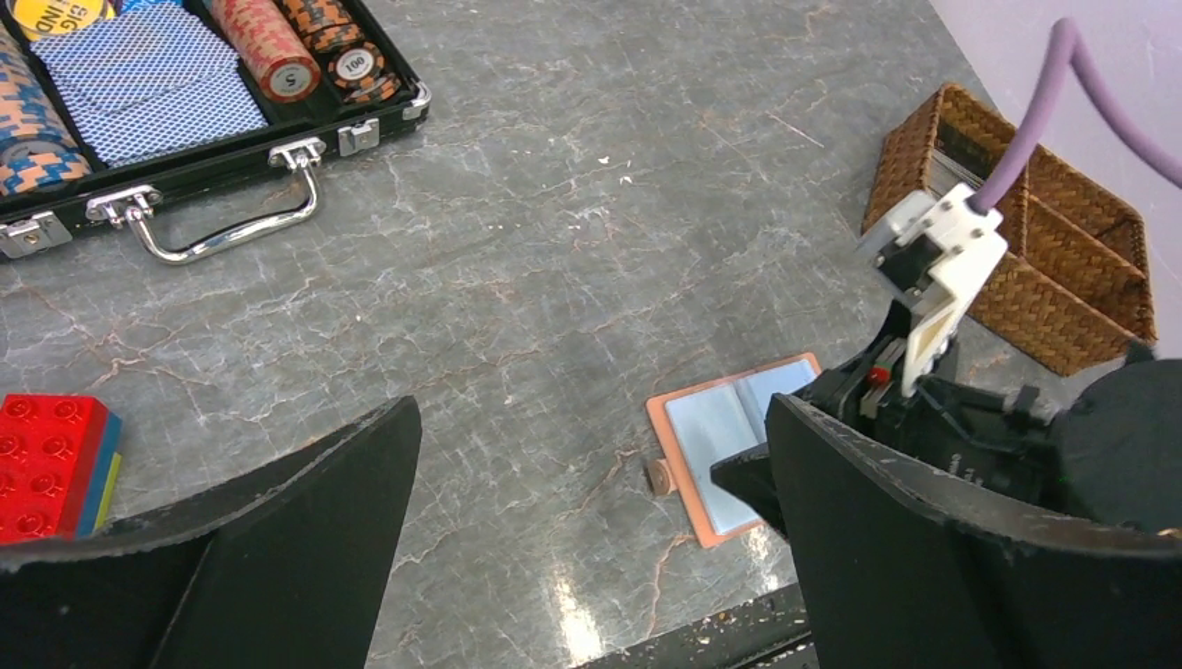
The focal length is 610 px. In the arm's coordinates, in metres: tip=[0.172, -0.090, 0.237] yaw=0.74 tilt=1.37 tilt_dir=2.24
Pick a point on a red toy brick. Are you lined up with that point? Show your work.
Red toy brick: at (50, 424)
Where the gripper would land if lowered straight down: (465, 543)
Offset right in the picture ~ -0.191 m
Offset up in the picture ~ 0.035 m
Picture right, in the arm's axes = (cos(yaw), sin(yaw)) = (cos(0.74), sin(0.74)) = (0.738, 0.674)
Picture up, in the arm's axes = (-sin(yaw), cos(yaw)) = (-0.674, 0.738)
Move = offset right * picture right + offset up * picture up = -0.191 * (0.738, 0.674) + 0.035 * (-0.674, 0.738) = (-0.165, -0.103) m
Goal = tip + move = (0.172, -0.090) + (-0.165, -0.103) = (0.007, -0.193) m
Length of the move = sqrt((-0.165)**2 + (-0.103)**2) = 0.195 m
Lined up (within 0.02 m)? 0.195 >= 0.02, so no
